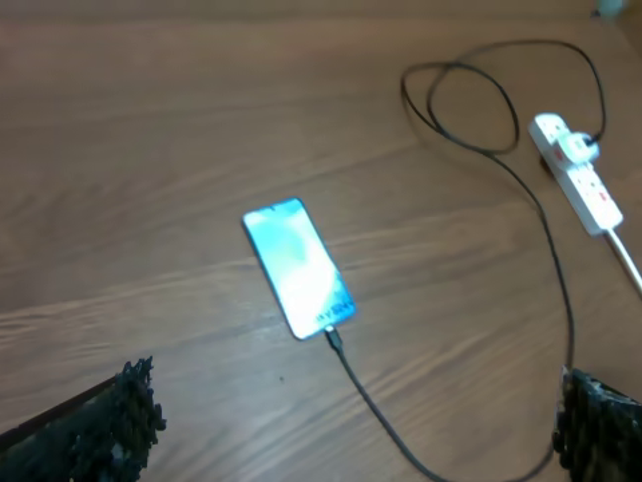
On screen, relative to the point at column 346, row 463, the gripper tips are higher.
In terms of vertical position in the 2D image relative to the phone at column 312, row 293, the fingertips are further down.
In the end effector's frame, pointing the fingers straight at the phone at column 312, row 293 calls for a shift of 5.6 cm left and 19.3 cm down.
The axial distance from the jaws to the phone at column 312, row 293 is 33.8 cm.
